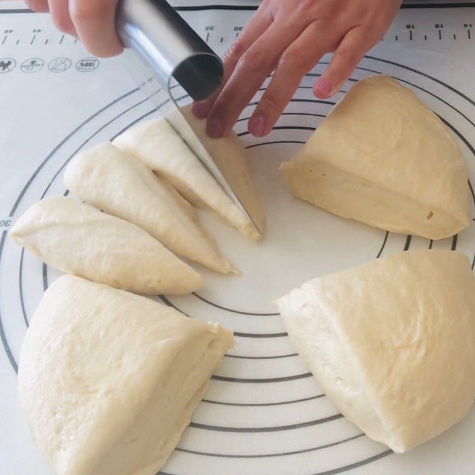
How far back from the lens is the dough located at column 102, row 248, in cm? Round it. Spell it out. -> Forty-eight centimetres
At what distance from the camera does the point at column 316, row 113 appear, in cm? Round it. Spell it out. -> Fifty-seven centimetres
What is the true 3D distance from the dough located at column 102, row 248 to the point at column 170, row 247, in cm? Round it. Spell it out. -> Four centimetres
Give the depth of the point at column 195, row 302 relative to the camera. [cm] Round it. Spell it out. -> Forty-nine centimetres
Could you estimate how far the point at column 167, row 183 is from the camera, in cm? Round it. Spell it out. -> Fifty-three centimetres
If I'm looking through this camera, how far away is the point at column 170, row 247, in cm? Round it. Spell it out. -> Fifty centimetres
